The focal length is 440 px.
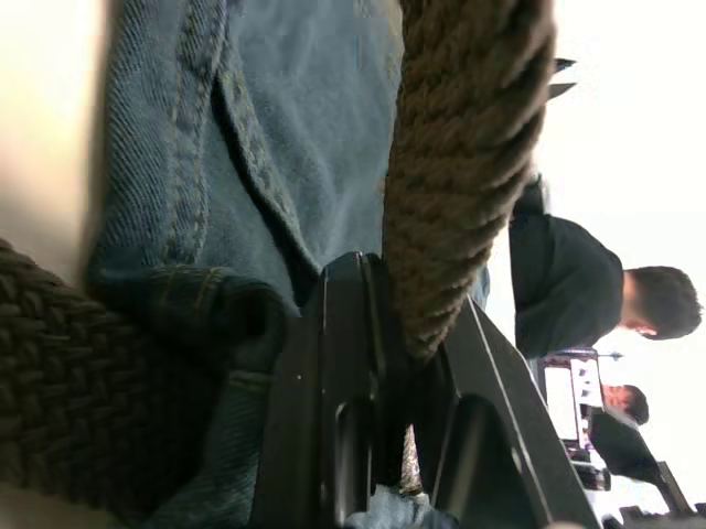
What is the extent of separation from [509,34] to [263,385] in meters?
0.07

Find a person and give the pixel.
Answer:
(586, 297)

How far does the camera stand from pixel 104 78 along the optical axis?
0.10 meters

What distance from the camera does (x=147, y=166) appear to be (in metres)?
0.10

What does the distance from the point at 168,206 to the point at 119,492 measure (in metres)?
0.06

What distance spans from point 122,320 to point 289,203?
85 millimetres

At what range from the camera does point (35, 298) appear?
7.4 cm

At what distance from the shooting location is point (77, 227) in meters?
0.09

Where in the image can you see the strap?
(462,164)

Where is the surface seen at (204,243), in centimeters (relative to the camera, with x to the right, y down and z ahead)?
(-3.8, -0.5, 11.4)

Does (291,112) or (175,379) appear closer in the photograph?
(175,379)

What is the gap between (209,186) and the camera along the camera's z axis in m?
0.12

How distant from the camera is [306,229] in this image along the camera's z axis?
17.2cm

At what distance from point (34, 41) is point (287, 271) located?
3.56 inches

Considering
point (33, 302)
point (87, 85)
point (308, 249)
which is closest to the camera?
point (33, 302)

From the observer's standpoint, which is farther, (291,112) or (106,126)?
(291,112)

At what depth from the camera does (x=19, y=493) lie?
0.240ft

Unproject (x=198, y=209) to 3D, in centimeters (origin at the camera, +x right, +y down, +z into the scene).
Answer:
(-3.9, -1.4, 11.2)

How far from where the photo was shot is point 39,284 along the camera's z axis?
0.246ft
